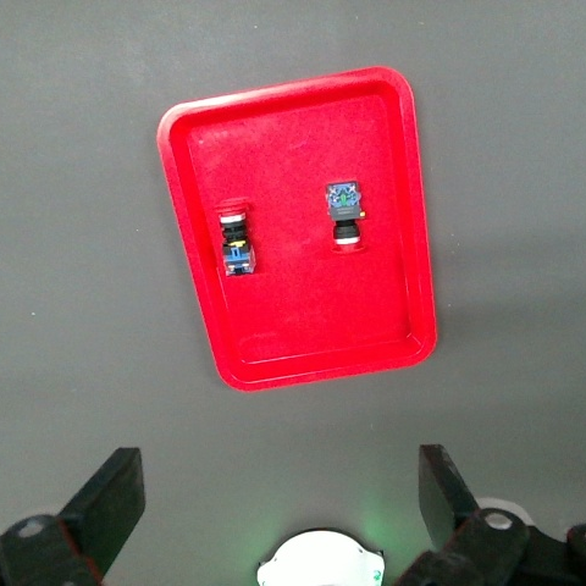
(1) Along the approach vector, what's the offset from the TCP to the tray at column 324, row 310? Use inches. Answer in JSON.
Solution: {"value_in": 16.3}
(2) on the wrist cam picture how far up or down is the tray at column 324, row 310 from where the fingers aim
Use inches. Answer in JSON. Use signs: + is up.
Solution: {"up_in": 0.4}
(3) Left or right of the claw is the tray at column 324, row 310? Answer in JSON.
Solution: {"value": "right"}
